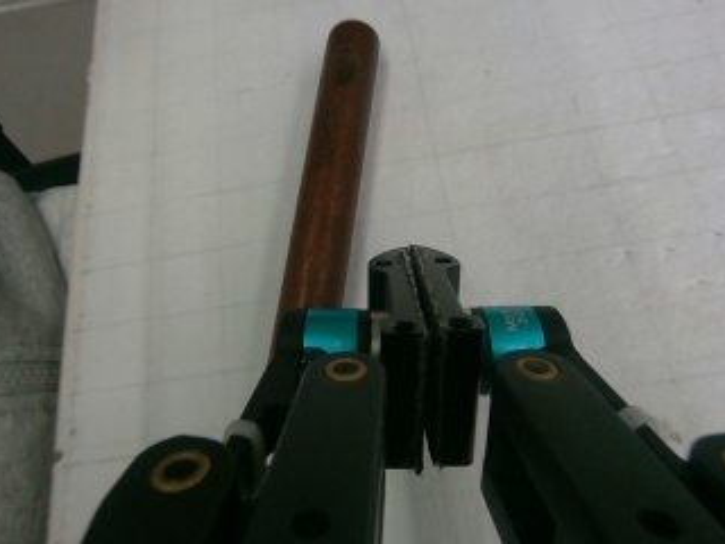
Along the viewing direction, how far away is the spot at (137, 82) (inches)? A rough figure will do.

About 7 inches.

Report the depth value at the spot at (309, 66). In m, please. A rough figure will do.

0.18 metres or so.

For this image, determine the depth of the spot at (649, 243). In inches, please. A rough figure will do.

The spot at (649, 243) sits about 5 inches away.

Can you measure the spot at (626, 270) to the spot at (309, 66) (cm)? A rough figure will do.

roughly 12 centimetres

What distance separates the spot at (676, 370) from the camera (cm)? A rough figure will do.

The depth is 13 centimetres.

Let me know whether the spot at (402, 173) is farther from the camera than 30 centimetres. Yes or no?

no

